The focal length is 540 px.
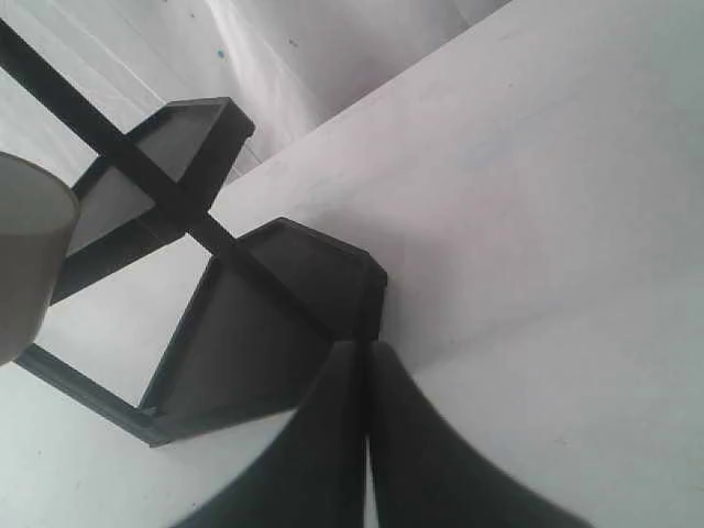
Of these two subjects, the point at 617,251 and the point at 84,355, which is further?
the point at 84,355

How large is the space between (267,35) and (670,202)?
1.833 feet

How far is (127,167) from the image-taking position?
0.257m

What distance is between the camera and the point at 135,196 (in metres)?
0.299

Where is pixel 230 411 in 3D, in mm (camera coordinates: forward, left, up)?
(395, 87, -124)

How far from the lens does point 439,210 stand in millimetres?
439

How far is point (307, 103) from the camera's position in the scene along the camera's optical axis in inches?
30.27

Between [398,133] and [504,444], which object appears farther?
[398,133]

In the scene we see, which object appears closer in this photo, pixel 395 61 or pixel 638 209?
pixel 638 209

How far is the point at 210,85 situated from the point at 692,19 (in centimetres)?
58.9

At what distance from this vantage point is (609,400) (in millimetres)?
254

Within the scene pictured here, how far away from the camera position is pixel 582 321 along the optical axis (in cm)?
29.2

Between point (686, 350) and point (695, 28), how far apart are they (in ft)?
0.972

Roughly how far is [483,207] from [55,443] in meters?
0.463

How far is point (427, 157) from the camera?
20.14 inches

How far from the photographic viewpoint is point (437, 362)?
12.94 inches

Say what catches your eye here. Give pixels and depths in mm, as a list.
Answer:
- rack (254, 320): 454 mm
- pink mug (31, 248): 244 mm

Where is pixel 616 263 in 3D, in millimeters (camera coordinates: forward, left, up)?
(307, -149, -12)
